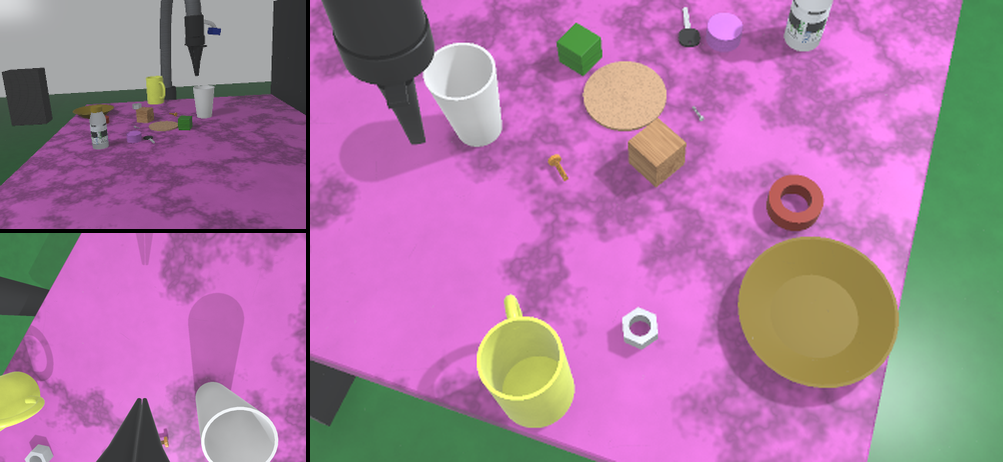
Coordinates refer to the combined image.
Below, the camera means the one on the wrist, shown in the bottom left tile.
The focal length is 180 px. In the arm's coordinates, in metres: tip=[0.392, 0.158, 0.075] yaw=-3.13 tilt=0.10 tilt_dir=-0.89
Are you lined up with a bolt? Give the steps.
Bolt: pixel (165, 442)
Spot straight below the gripper: (152, 366)
Offset right in the image ≈ 0.020 m
Offset up in the image ≈ -0.112 m
Image right, in the arm's axes = (cos(yaw), sin(yaw)) = (cos(-3.13), sin(-3.13)) = (-1.000, -0.012)
Image up, in the arm's axes = (-sin(yaw), cos(yaw)) = (0.012, -1.000)
Move = offset right · image right + offset up · image up = 0.020 · (-1.000, -0.012) + (-0.112) · (0.012, -1.000) = (-0.021, 0.112) m
New position = tip + move = (0.392, 0.158) + (-0.021, 0.112) = (0.371, 0.270) m
Distance to move = √((-0.021)² + 0.112²) = 0.114 m
Lined up (within 0.02 m)? 0.114 ≥ 0.02, so no
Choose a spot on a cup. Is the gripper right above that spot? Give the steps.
Cup: pixel (233, 427)
Spot straight below the gripper: (152, 366)
Offset right in the image ≈ 0.103 m
Offset up in the image ≈ -0.067 m
Image right, in the arm's axes = (cos(yaw), sin(yaw)) = (cos(-3.13), sin(-3.13)) = (-1.000, -0.012)
Image up, in the arm's axes = (-sin(yaw), cos(yaw)) = (0.012, -1.000)
Move = offset right · image right + offset up · image up = 0.103 · (-1.000, -0.012) + (-0.067) · (0.012, -1.000) = (-0.104, 0.066) m
New position = tip + move = (0.392, 0.158) + (-0.104, 0.066) = (0.288, 0.224) m
Distance to move = √((-0.104)² + 0.066²) = 0.123 m
Lined up (within 0.02 m)? 0.123 ≥ 0.02, so no
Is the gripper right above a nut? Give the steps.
Nut: pixel (40, 452)
Spot straight below the gripper: (152, 366)
Offset right in the image ≈ -0.177 m
Offset up in the image ≈ -0.137 m
Image right, in the arm's axes = (cos(yaw), sin(yaw)) = (cos(-3.13), sin(-3.13)) = (-1.000, -0.012)
Image up, in the arm's axes = (-sin(yaw), cos(yaw)) = (0.012, -1.000)
Move = offset right · image right + offset up · image up = -0.177 · (-1.000, -0.012) + (-0.137) · (0.012, -1.000) = (0.175, 0.139) m
New position = tip + move = (0.392, 0.158) + (0.175, 0.139) = (0.567, 0.297) m
Distance to move = √(0.175² + 0.139²) = 0.223 m
Lined up (within 0.02 m)? 0.223 ≥ 0.02, so no
